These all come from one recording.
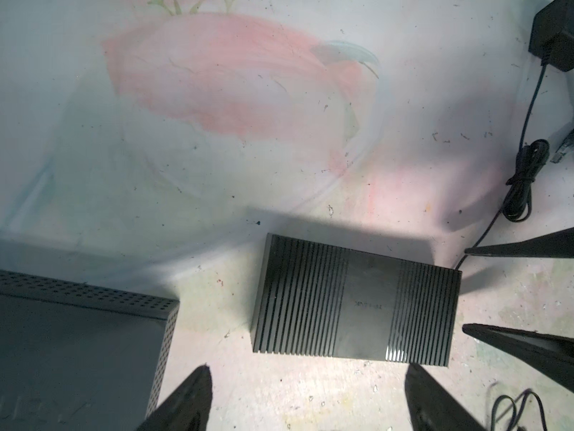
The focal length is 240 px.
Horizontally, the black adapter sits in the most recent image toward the right.
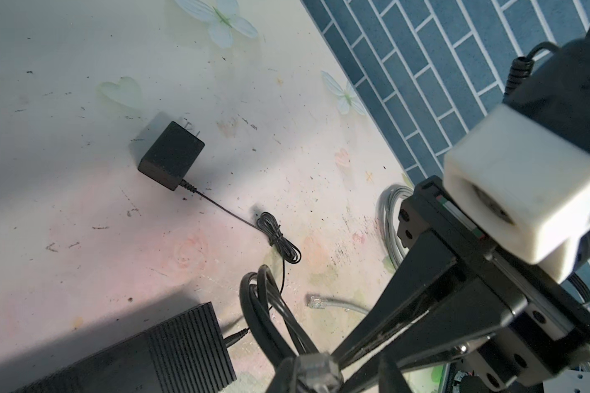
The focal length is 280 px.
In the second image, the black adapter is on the left.
